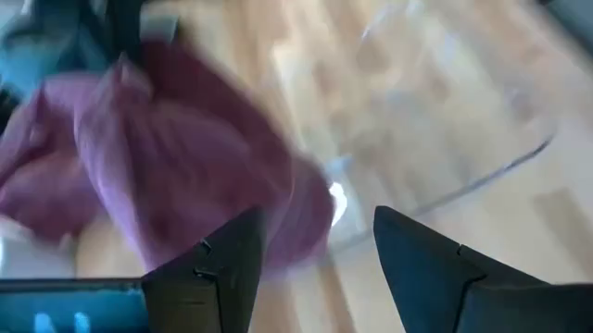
Going by depth from the camera, is the surface at 515,55 the nearer one relative to the surface at 86,17?

No

Going by depth from the camera, is the surface at 312,72 the nearer one relative to the surface at 142,240?

No

Going by depth from the camera, is the surface at 451,146 the nearer one relative to the surface at 171,236?

No

Distance of the surface at 51,239 from the lens? Reply in plain English.

About 32.3 cm.

